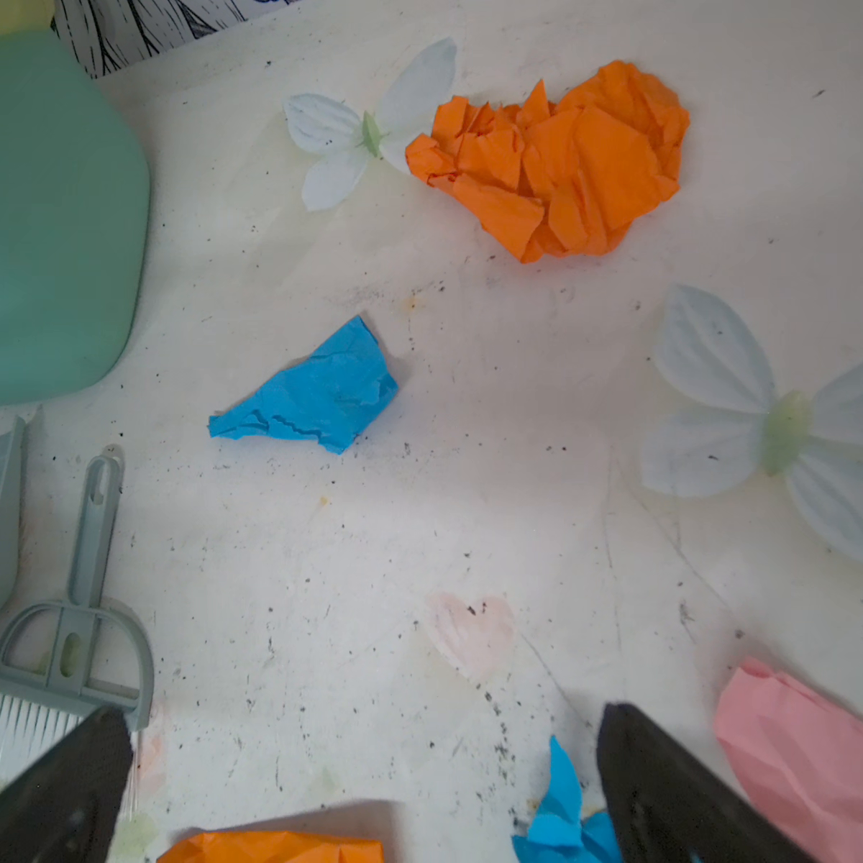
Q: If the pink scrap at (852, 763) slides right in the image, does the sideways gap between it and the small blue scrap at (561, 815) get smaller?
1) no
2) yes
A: 1
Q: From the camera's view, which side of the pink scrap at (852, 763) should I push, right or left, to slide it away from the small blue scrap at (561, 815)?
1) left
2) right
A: 1
